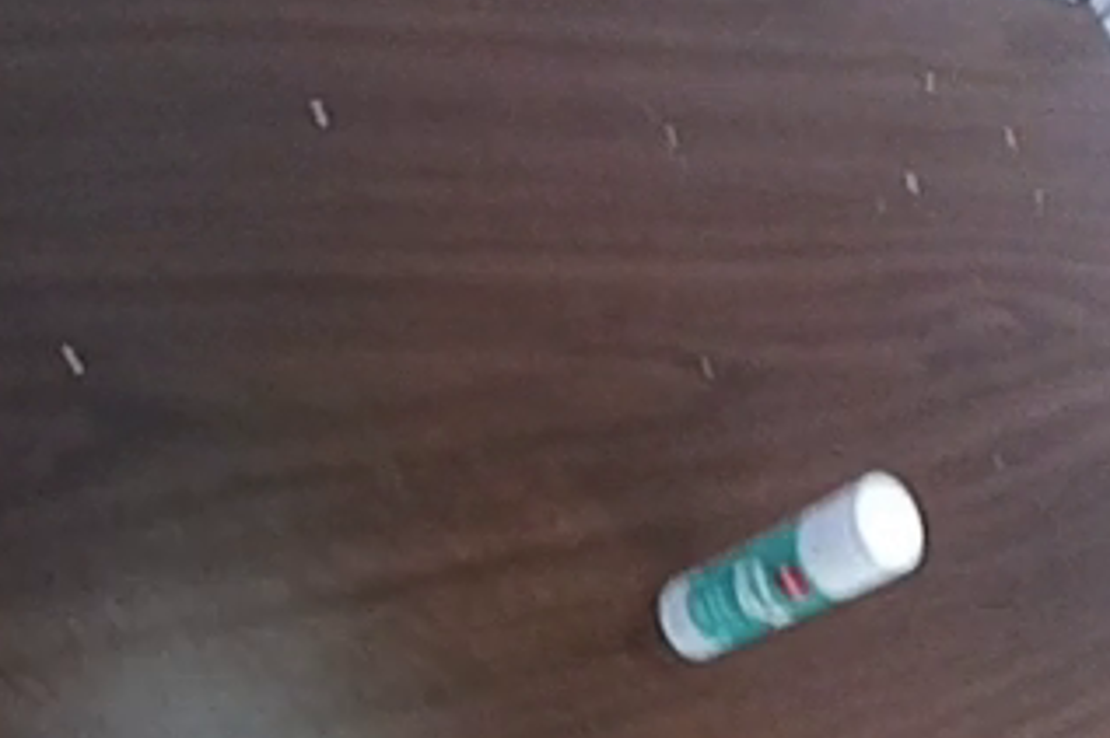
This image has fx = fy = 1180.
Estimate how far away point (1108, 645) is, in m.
0.433
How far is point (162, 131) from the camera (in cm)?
34.4
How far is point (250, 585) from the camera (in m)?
0.302
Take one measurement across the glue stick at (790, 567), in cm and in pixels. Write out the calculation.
Physical size ~ 2.6 cm
Edge pixels: (771, 530), (814, 615)
Size in pixels = sqrt((814 - 771)**2 + (615 - 530)**2) = 95 px
